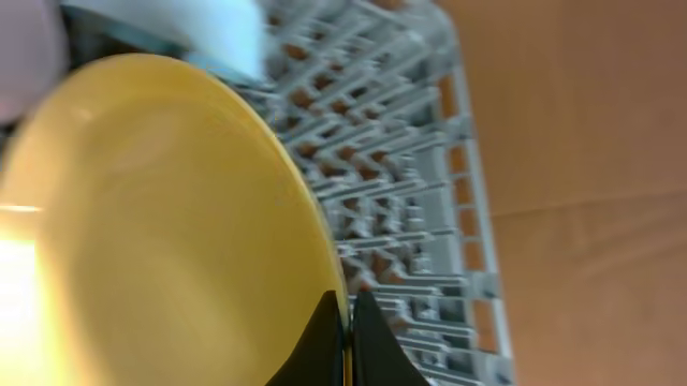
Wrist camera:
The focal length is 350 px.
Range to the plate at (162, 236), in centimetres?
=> about 14.6 cm
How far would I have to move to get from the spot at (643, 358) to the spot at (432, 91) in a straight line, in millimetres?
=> about 420 mm
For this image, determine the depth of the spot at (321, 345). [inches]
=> about 2.7 in
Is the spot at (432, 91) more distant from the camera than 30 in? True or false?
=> false
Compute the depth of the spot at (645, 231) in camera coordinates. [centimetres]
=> about 42.1 cm
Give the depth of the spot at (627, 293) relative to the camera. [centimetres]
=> about 43.5 cm
